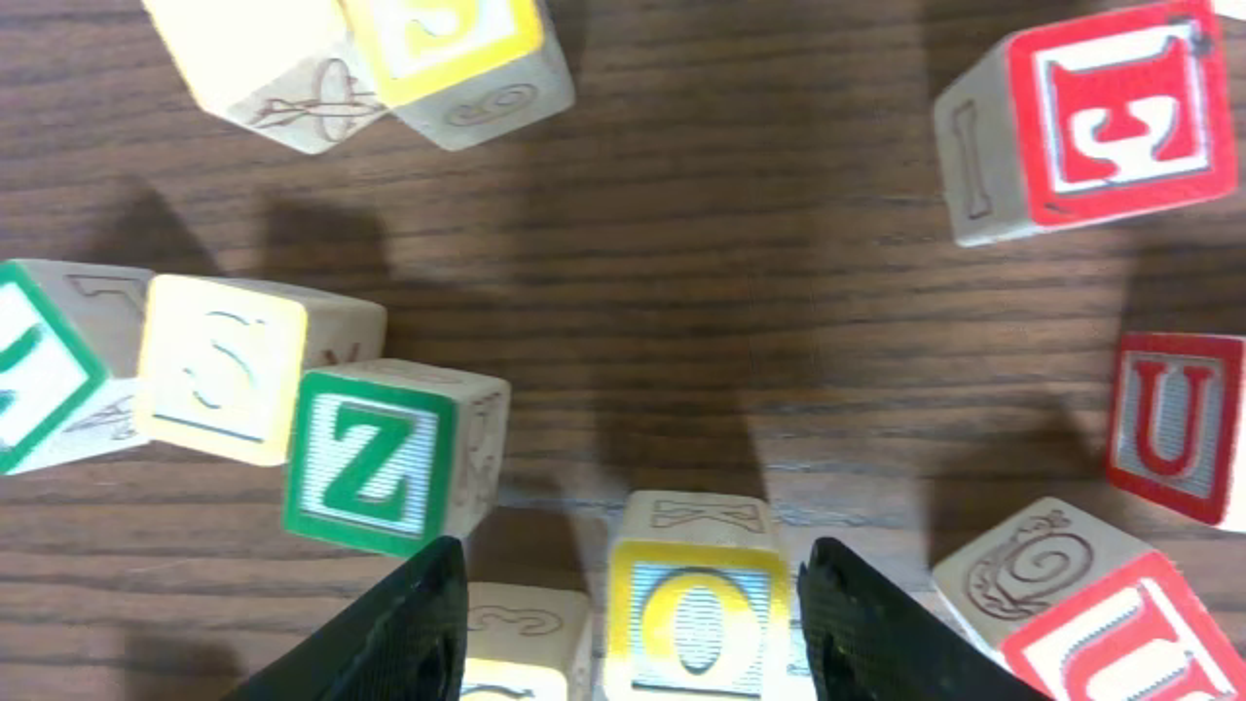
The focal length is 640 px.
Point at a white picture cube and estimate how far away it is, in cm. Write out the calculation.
Location: (71, 302)
Opposite edges: (75, 263), (75, 458)
Apparent size = 458 - 263 = 195 px
Actual size ~ 3.9 cm
Distance from the camera = focal length * actual size / apparent size = 640 * 3.9 / 195 = 12.8 cm
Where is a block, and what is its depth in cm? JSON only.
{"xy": [1083, 123], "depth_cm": 9.5}
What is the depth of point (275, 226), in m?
0.141
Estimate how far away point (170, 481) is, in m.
0.147
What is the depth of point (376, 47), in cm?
10.6
